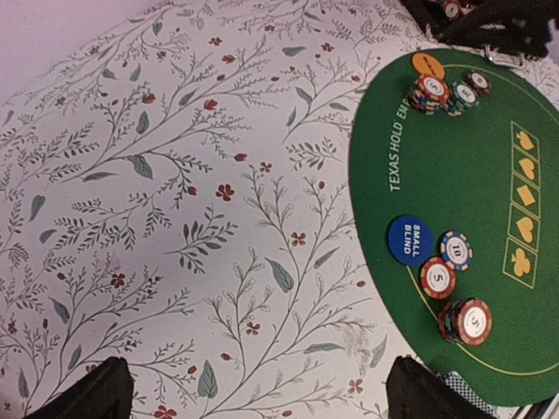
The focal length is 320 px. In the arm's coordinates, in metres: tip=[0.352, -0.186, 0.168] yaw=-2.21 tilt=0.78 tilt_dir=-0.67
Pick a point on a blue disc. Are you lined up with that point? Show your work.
Blue disc: at (409, 234)
Going straight down, the gripper lands at: (256, 346)
Error right in the picture ≈ 0.142 m
Error up in the picture ≈ 0.093 m
Picture right, in the arm's axes = (cos(yaw), sin(yaw)) = (cos(-2.21), sin(-2.21)) = (-0.597, -0.803)
Picture up, in the arm's axes = (-sin(yaw), cos(yaw)) = (0.803, -0.597)
Move = error right × picture right + error up × picture up = 0.142 × (-0.597, -0.803) + 0.093 × (0.803, -0.597) = (-0.010, -0.170) m
New position = tip + move = (0.352, -0.186) + (-0.010, -0.170) = (0.342, -0.356) m
Distance to move = √((-0.010)² + (-0.170)²) = 0.170 m
Lined up (within 0.02 m)? 0.170 ≥ 0.02, so no
